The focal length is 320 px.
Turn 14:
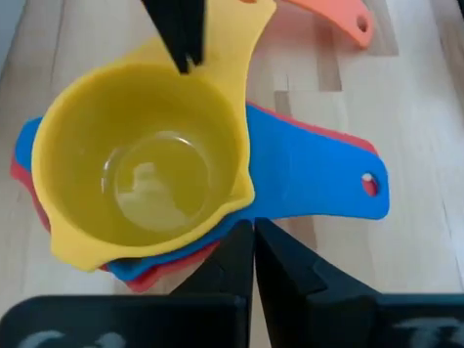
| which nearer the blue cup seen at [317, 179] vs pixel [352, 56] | the blue cup seen at [317, 179] |
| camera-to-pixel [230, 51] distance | 127 mm |
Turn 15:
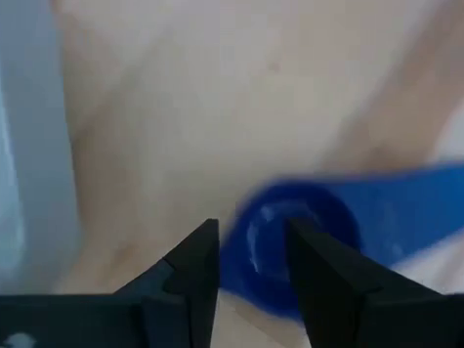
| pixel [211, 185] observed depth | 140 mm |
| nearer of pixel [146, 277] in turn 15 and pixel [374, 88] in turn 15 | pixel [146, 277] in turn 15 |
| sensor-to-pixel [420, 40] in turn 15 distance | 164 mm |
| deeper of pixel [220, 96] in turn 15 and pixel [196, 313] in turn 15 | pixel [220, 96] in turn 15 |
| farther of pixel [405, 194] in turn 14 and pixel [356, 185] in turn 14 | pixel [405, 194] in turn 14 |
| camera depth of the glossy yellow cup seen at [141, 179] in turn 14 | 143 mm |
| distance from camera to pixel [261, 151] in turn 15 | 145 mm |
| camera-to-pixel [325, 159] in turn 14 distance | 131 mm |
